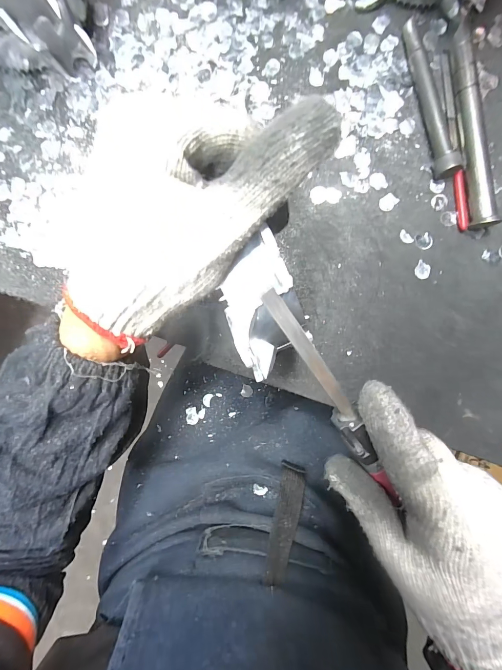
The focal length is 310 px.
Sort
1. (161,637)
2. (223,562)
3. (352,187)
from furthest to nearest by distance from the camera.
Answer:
(352,187), (223,562), (161,637)

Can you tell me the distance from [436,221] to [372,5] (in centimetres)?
21.8

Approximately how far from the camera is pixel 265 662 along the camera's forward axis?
19.3cm

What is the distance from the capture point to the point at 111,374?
182 mm

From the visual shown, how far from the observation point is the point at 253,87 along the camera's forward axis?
1.006ft

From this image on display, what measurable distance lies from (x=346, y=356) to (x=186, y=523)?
234mm

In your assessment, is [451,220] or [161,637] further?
[451,220]

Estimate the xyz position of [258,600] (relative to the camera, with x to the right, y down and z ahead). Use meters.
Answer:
(0.006, 0.200, 0.237)

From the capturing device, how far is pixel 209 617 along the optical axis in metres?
0.215

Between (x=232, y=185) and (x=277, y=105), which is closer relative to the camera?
(x=232, y=185)

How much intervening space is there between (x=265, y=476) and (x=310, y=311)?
6.72 inches

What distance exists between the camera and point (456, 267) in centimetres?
31.0

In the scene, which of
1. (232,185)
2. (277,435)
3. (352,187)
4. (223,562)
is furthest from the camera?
(277,435)

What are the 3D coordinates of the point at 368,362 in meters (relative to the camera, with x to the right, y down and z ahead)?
(0.115, 0.027, 0.307)

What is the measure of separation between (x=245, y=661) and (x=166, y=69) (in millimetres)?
476

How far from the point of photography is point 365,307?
308 mm

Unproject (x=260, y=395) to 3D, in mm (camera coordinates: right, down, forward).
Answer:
(12, 74, 384)

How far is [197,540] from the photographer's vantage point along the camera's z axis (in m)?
0.303

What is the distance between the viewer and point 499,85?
1.030 ft

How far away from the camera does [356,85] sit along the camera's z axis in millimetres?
308

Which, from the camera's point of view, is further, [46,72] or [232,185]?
[46,72]

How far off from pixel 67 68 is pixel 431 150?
358 mm

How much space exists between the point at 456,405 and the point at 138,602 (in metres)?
0.317
